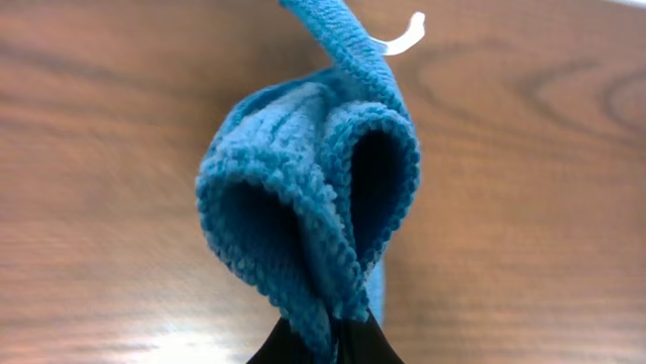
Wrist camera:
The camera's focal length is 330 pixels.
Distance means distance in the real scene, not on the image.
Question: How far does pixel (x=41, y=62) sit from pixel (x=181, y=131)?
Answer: My estimate is 3.3in.

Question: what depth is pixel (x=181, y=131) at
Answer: The camera is 8.0in from pixel (x=181, y=131).

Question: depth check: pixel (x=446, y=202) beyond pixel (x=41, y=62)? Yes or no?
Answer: Yes.

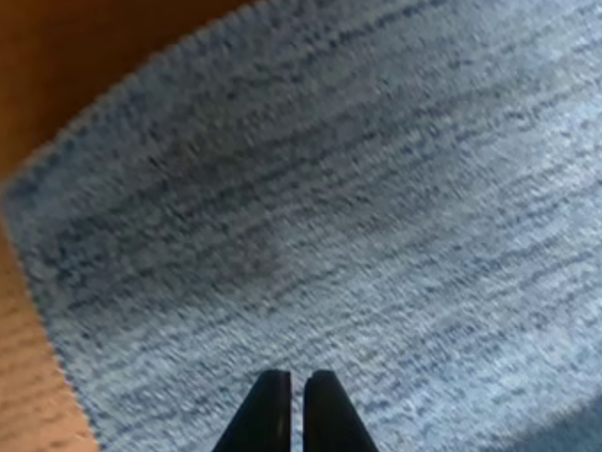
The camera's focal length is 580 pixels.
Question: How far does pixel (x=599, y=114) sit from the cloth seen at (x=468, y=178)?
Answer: My estimate is 1.3in.

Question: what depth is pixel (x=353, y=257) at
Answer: The camera is 4.9in from pixel (x=353, y=257).

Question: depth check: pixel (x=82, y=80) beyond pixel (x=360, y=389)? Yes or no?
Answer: No.

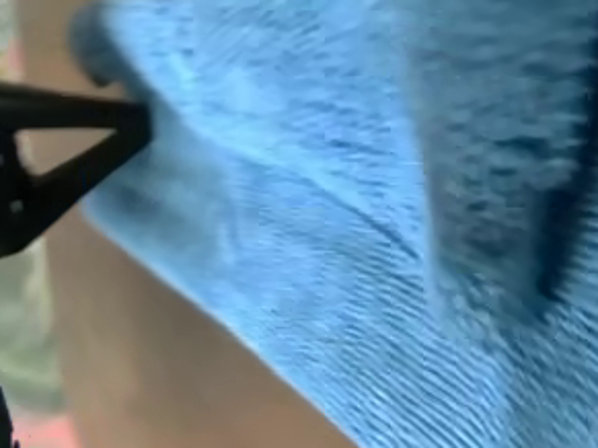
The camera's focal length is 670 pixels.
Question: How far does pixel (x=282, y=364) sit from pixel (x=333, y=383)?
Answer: My estimate is 1.1in.

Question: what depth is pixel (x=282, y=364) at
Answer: The camera is 7.1in from pixel (x=282, y=364).

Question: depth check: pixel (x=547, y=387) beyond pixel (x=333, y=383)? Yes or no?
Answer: No.

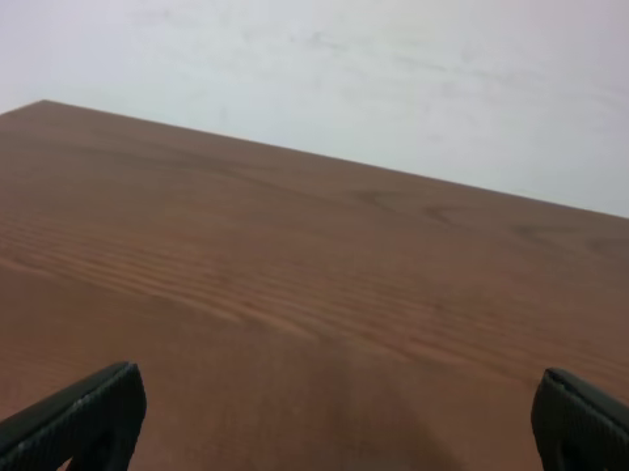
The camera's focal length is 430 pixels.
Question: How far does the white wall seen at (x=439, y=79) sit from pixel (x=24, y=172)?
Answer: My estimate is 20.3in.

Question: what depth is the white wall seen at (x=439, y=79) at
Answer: The camera is 22.1in from the white wall seen at (x=439, y=79).

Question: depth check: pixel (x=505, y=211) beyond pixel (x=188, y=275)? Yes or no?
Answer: Yes.

